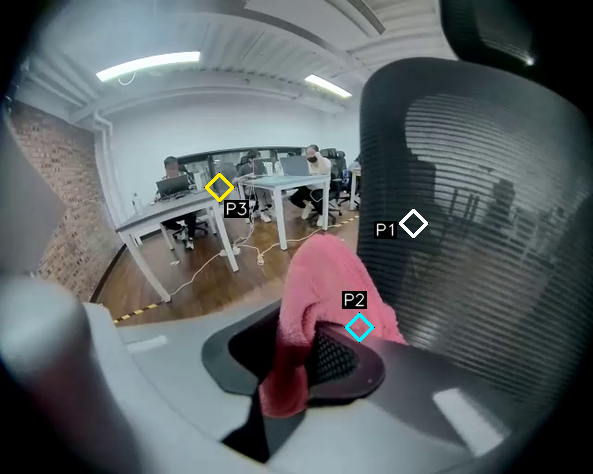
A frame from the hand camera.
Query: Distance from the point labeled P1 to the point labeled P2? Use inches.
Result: 3.3 inches.
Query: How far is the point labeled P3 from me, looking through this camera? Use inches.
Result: 112.6 inches.
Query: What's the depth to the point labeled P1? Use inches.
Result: 3.2 inches.
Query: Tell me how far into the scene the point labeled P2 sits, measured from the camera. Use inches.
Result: 3.4 inches.
